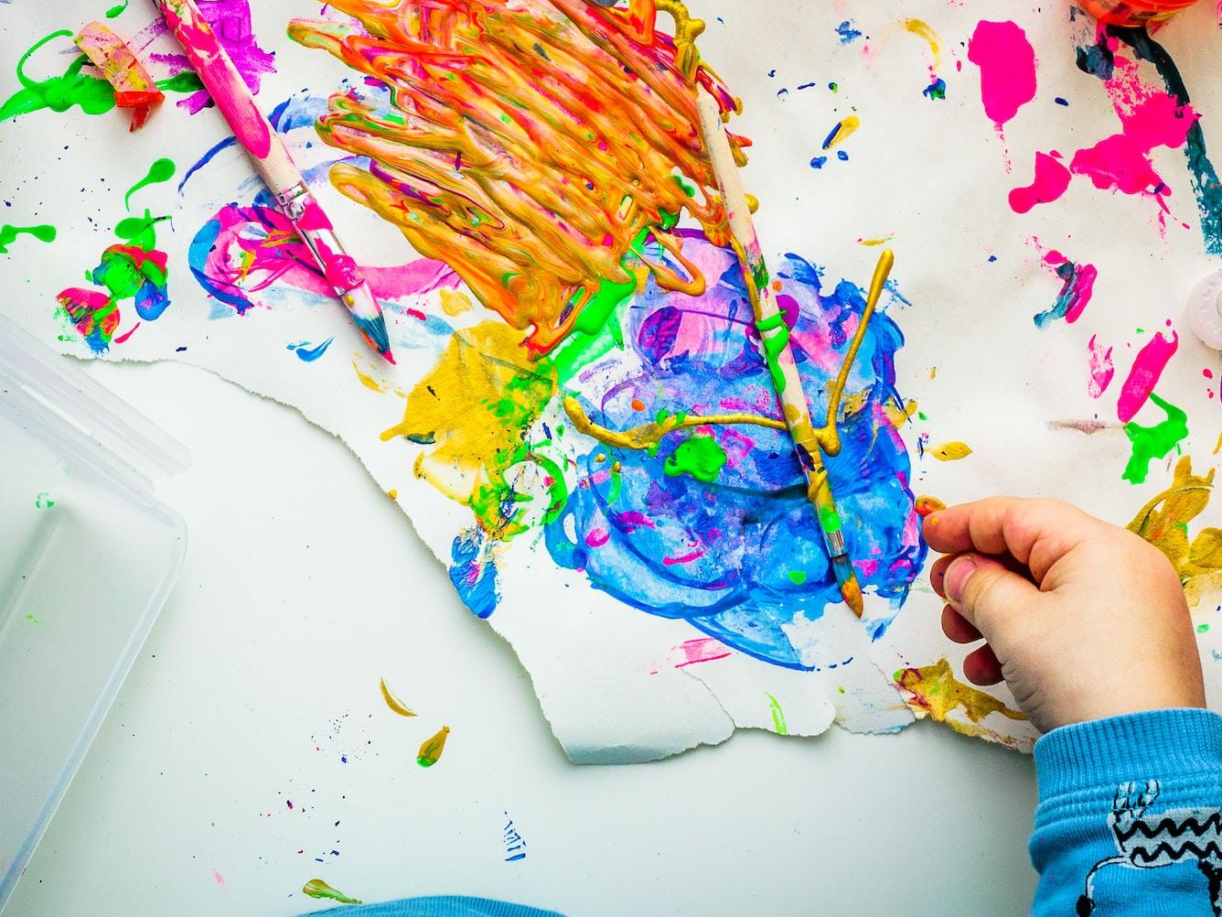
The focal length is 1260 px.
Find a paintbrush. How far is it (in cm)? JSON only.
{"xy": [776, 344], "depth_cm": 40.2}
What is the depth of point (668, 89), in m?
0.41
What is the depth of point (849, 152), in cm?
41.2
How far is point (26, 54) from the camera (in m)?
0.41
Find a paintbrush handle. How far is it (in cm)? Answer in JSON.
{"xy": [243, 113], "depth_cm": 40.0}
